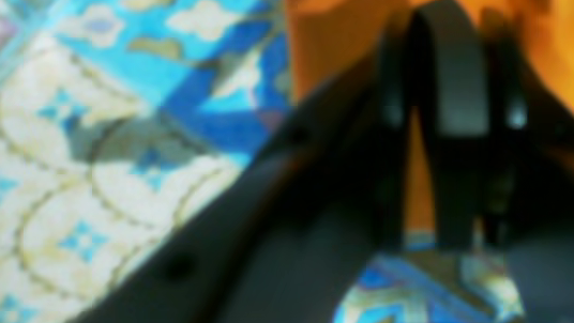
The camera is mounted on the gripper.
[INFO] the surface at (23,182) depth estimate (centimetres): 18.8
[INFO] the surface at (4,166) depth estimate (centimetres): 18.8
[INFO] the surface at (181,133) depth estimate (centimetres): 18.2
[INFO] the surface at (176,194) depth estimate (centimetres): 18.7
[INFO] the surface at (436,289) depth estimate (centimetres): 19.6
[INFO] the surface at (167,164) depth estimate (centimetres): 18.5
